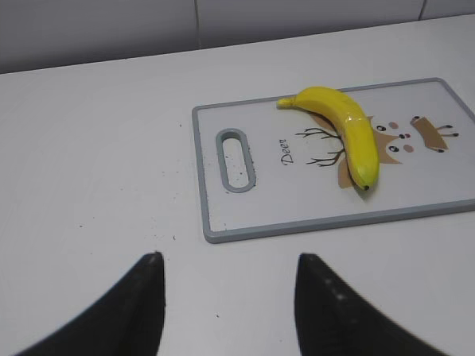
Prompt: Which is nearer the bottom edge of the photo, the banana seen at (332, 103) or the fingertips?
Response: The fingertips

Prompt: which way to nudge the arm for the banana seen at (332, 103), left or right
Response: Right

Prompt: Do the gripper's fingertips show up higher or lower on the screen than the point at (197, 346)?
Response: Higher

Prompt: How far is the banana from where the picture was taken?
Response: 50.2 centimeters

